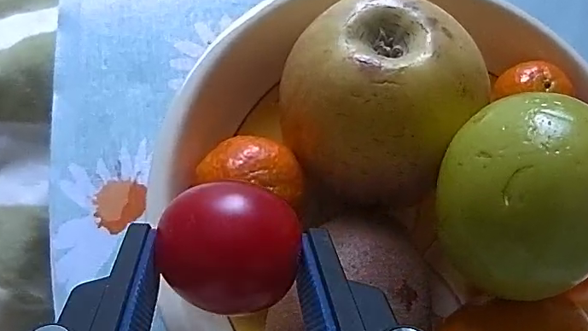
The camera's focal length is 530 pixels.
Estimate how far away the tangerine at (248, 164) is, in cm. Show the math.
Physical span ≈ 3.1 cm
Opposite edges: (206, 154), (304, 179)
Span in the image = √((304 - 206)² + (179 - 154)²) = 101 px
Distance = focal length · physical span / span in the image = 530 · 3.1 / 101 = 16.3 cm
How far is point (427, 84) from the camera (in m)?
0.14
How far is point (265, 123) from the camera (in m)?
0.19
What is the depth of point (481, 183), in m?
0.11
